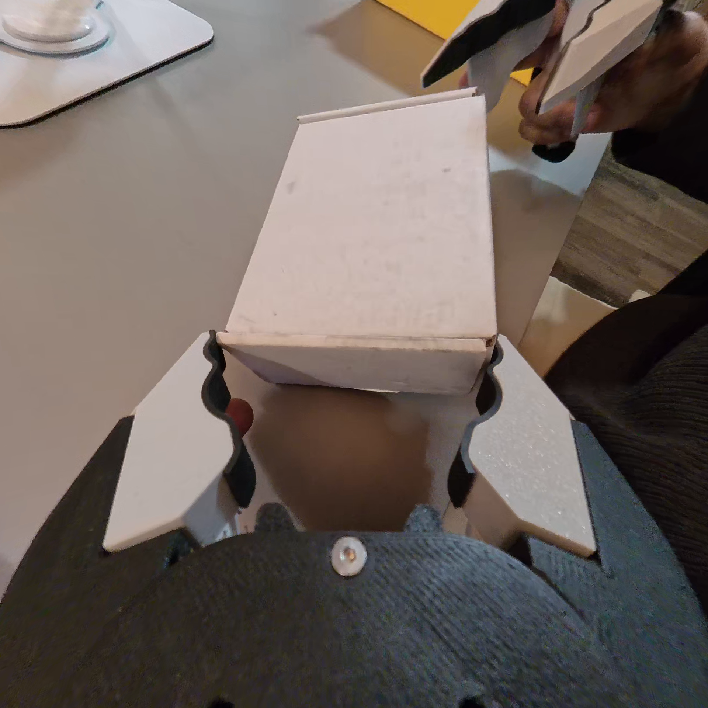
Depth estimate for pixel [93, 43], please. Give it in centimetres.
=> Somewhere near 25.0 centimetres.
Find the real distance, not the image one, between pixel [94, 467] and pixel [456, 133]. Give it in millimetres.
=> Estimated: 190 millimetres.
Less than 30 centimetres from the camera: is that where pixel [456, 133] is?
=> Yes
